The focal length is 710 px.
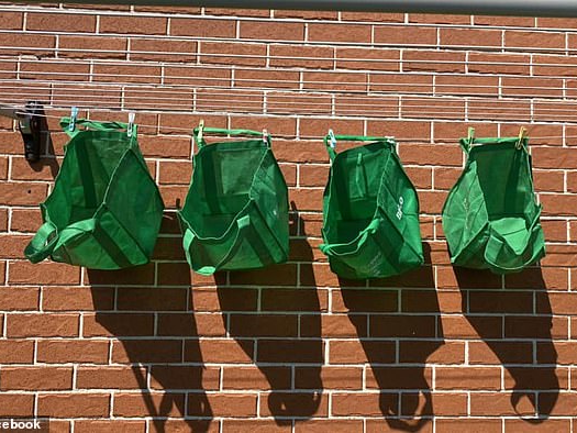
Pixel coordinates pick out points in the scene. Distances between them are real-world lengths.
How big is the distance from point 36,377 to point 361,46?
1.65 meters

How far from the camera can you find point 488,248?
2254 mm

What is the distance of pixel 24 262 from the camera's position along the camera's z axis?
2516 millimetres

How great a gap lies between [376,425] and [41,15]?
1.92 metres

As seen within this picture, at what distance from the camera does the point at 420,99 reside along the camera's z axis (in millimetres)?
2523

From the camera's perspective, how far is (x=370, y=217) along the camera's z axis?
2.40 metres

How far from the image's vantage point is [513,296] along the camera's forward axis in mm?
2532

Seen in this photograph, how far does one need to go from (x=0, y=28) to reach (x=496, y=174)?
1.87m

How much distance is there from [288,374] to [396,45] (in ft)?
4.06

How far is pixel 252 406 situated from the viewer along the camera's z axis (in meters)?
2.47

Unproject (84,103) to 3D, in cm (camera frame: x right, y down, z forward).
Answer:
(-72, -40, 250)

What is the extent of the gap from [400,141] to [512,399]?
3.30 ft

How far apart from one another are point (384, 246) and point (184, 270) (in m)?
0.74

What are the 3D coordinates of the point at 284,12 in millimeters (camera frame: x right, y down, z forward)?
(-16, -760, 2638)

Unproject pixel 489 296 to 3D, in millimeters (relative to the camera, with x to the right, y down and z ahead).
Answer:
(725, 287, 2531)

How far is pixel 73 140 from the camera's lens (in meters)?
2.32

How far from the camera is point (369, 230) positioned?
220cm

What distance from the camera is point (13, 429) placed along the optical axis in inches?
96.8
